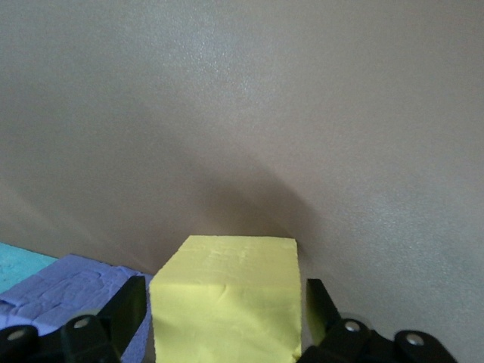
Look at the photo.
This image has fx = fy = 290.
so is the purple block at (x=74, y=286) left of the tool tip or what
yes
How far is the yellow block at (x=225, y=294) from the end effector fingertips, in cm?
5.3 cm
